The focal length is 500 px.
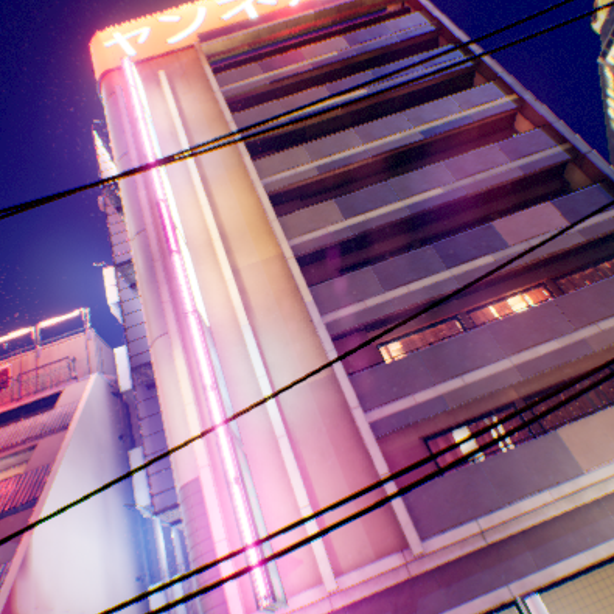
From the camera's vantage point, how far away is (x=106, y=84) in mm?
23053

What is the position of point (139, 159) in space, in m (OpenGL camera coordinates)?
(-6.48, 5.72, -19.33)

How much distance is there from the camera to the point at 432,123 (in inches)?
716

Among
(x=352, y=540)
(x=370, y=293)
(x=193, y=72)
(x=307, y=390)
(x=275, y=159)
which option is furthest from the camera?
(x=193, y=72)

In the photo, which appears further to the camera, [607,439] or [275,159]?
[275,159]

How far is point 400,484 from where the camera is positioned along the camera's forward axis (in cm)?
1259

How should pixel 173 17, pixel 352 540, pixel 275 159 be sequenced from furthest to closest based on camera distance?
1. pixel 173 17
2. pixel 275 159
3. pixel 352 540

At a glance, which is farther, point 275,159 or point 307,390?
point 275,159

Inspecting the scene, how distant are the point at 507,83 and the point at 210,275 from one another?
13.3m

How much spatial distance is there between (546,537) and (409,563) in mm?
2981

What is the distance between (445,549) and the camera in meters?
10.6

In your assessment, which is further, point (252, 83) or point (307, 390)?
point (252, 83)

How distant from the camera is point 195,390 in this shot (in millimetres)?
13550

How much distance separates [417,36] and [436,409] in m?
17.1

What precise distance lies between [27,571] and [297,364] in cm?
800

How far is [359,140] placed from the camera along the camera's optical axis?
1819 centimetres

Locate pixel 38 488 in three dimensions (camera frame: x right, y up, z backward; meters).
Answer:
(-7.64, -5.16, -14.21)

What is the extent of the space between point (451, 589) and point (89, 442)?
1276 cm

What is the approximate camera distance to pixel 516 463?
1125 cm

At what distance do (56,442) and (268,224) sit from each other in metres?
10.0

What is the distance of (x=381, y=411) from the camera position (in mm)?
12360

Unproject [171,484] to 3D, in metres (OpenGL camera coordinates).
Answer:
(-4.21, -5.52, -15.55)

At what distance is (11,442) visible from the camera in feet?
56.7
